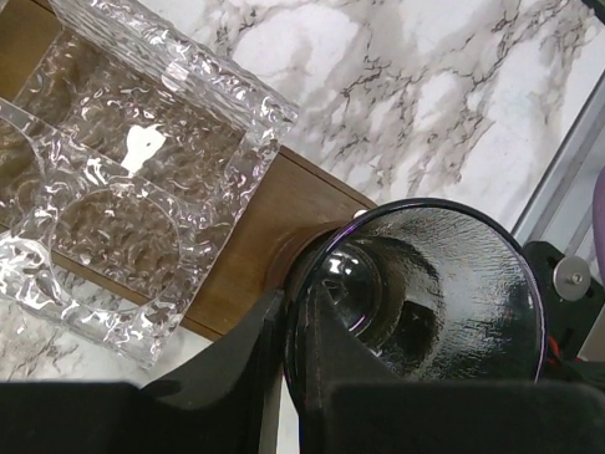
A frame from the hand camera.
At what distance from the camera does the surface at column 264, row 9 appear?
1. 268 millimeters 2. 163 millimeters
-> 1
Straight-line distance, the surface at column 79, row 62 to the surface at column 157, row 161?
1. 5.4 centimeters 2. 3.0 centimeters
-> 1
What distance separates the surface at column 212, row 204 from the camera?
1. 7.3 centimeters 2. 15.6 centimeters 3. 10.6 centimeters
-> 2
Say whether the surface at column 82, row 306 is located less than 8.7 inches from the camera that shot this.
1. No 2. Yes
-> 2
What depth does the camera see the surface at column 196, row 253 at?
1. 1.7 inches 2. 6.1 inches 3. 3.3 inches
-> 2
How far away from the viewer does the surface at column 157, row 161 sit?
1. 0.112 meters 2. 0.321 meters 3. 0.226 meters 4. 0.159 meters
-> 3
